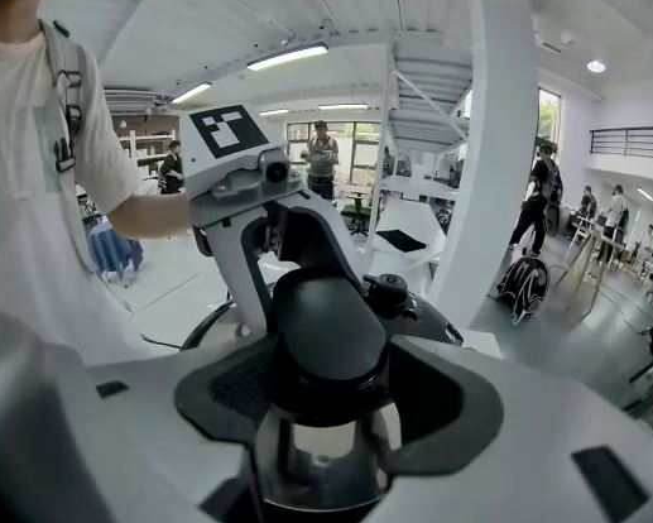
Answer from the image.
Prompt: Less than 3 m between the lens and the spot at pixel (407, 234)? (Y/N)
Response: Y

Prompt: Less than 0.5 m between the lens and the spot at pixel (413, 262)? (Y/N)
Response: N

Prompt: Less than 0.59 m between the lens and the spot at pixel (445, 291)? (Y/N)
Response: N

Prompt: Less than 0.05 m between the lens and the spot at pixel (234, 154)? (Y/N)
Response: N

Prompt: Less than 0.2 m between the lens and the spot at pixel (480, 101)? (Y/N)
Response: N

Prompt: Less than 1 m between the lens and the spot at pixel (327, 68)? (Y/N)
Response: N

